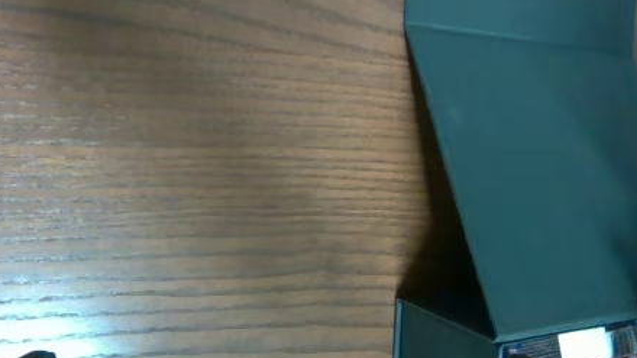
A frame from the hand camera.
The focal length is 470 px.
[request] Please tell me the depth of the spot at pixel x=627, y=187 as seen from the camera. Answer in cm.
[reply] 30.2 centimetres
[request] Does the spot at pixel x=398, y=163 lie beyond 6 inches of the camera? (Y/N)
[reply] Y
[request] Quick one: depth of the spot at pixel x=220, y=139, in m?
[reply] 0.243 metres
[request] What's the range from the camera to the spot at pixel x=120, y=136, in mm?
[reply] 221 millimetres
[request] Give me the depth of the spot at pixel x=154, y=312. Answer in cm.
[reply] 23.2 centimetres
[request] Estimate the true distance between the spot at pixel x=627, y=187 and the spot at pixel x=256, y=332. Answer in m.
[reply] 0.240 metres
